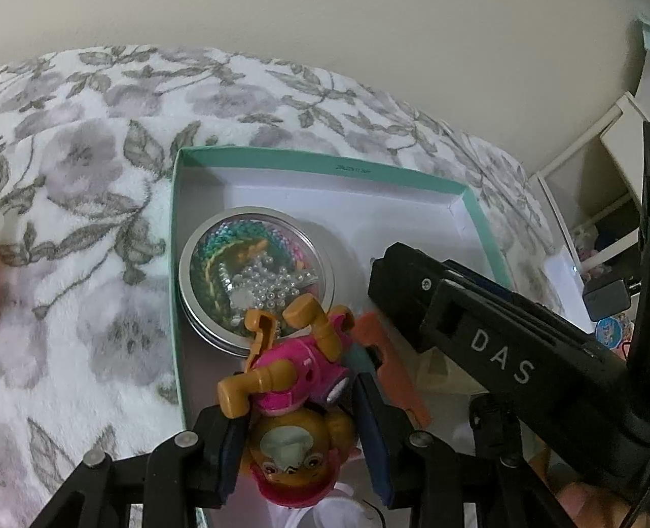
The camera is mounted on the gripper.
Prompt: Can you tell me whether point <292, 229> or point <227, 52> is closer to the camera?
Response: It's point <292, 229>.

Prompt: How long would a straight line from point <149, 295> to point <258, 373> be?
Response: approx 8.6 centimetres

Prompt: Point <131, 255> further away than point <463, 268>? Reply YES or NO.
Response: NO

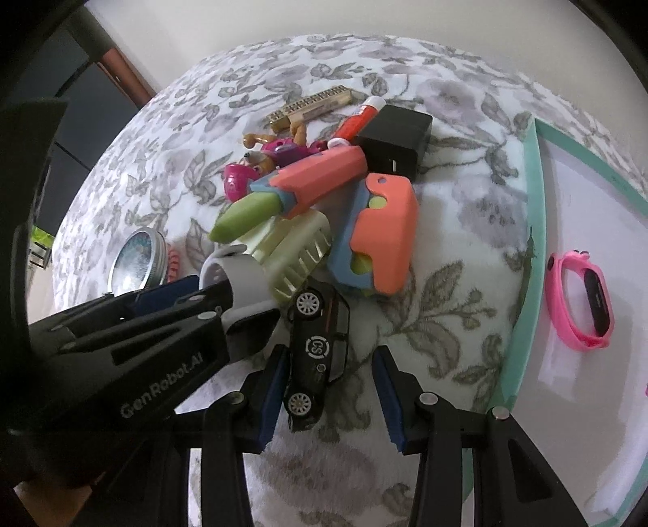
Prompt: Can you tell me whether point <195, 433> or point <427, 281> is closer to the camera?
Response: It's point <195, 433>.

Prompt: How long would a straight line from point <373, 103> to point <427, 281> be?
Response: approx 14.8 centimetres

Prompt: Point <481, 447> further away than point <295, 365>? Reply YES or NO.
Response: NO

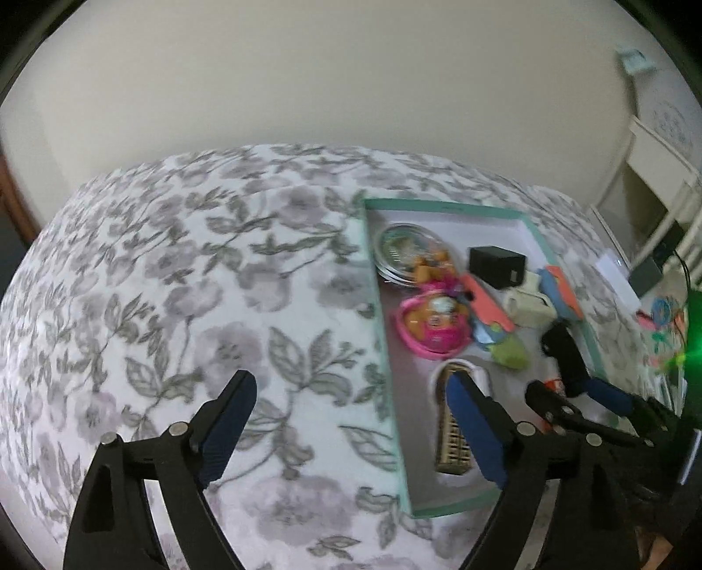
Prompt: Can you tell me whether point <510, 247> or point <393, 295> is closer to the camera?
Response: It's point <393, 295>.

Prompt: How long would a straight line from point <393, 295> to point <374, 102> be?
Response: approx 35.2 centimetres

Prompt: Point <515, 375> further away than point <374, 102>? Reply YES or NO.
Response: NO

